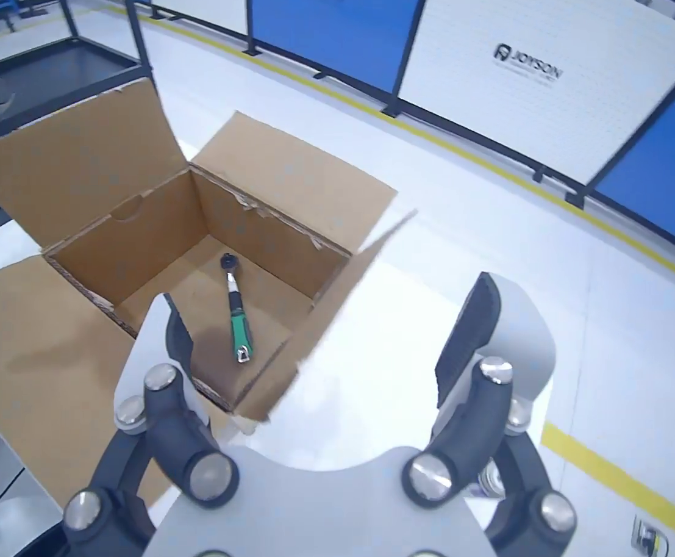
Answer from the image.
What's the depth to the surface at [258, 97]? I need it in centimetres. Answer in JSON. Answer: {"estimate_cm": 202.0}
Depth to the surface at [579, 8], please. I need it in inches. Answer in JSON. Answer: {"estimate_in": 51.0}
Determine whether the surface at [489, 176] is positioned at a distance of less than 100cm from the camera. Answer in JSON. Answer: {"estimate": false}
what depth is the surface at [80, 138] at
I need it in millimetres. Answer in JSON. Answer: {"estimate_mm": 313}
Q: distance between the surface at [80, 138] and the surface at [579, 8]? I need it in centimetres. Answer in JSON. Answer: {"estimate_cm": 223.0}
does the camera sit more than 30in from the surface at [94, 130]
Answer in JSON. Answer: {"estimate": false}
